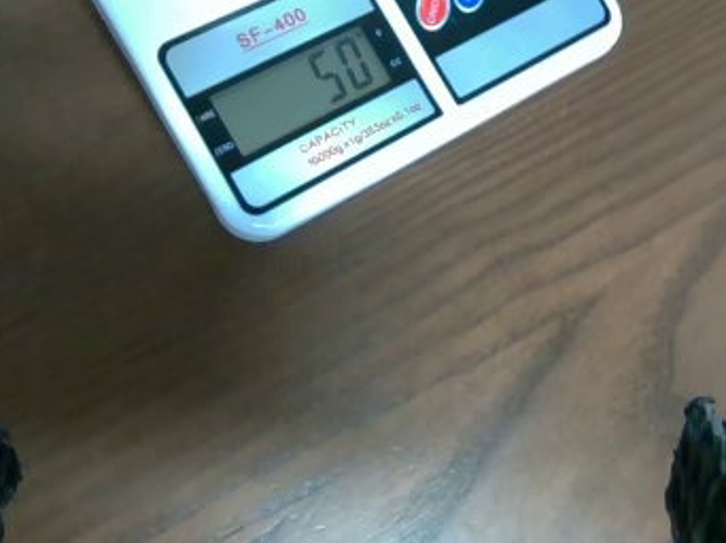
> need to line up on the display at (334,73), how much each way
Left 0.3 cm, up 2.0 cm.
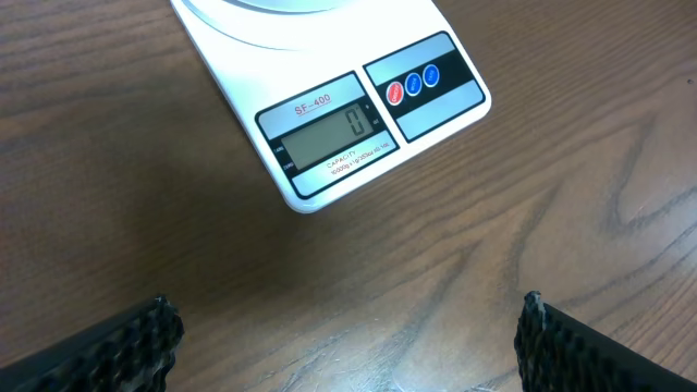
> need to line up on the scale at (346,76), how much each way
Left 0.2 cm, up 4.4 cm.
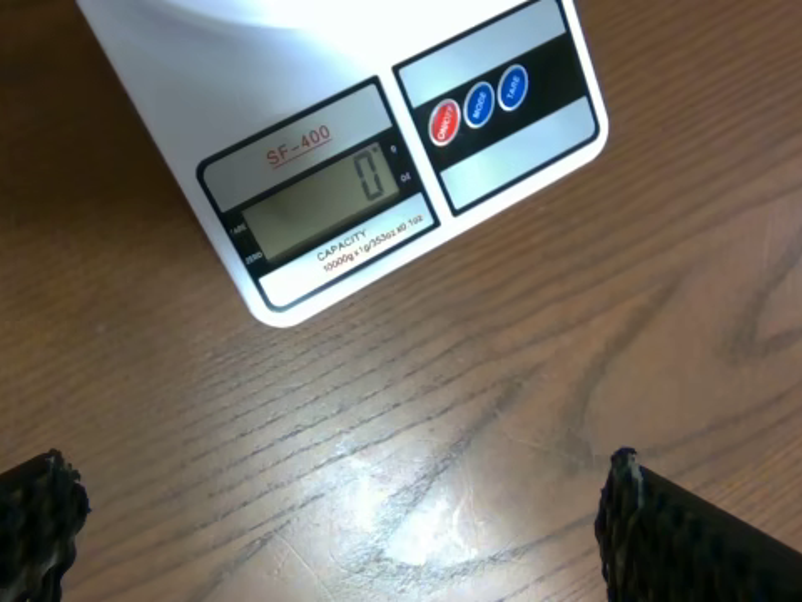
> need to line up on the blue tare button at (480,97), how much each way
Right 4.8 cm, up 5.3 cm.
